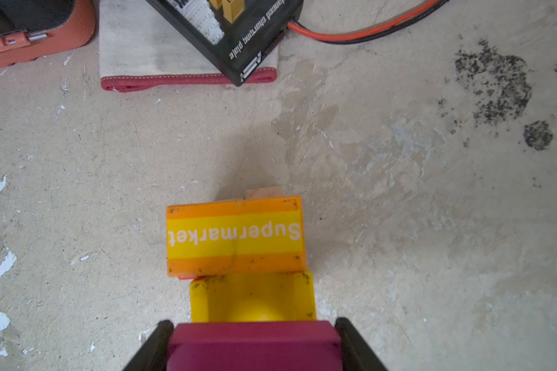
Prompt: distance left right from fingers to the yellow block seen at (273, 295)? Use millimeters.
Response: right 13 mm

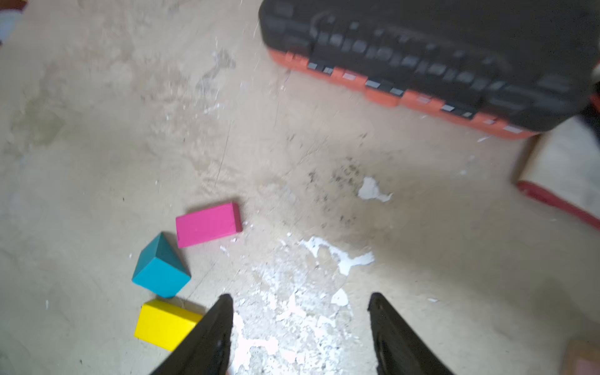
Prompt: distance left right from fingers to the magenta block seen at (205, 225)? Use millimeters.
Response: left 89 mm

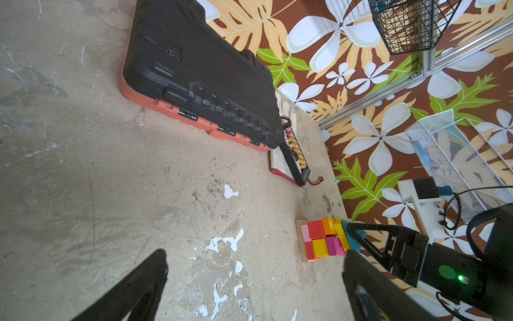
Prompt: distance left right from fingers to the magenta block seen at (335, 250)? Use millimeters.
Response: right 145 mm

